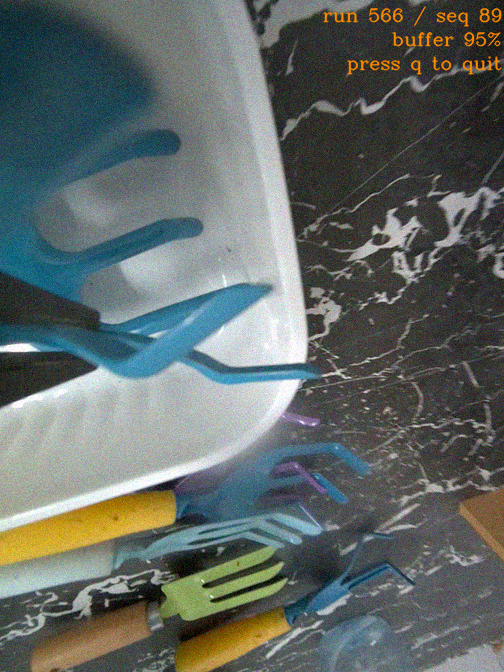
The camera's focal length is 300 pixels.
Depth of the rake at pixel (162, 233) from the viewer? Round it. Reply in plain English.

Around 0.14 meters.

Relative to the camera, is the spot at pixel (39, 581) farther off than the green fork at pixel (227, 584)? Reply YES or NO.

NO

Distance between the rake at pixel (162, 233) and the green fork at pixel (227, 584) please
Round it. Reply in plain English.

Roughly 0.27 meters.

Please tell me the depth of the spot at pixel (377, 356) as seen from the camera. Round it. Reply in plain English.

About 0.19 meters from the camera.

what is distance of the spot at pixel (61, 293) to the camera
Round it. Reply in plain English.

I'd say 0.13 meters.

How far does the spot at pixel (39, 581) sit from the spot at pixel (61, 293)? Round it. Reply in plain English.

Best guess: 0.14 meters.

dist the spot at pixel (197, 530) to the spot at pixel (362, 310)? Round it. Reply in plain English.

Just about 0.16 meters.

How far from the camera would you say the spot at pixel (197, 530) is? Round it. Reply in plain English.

Approximately 0.18 meters.

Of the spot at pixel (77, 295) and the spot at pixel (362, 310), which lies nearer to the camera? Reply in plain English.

the spot at pixel (77, 295)

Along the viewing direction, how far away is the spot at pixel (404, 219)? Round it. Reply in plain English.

It's roughly 0.16 meters from the lens.

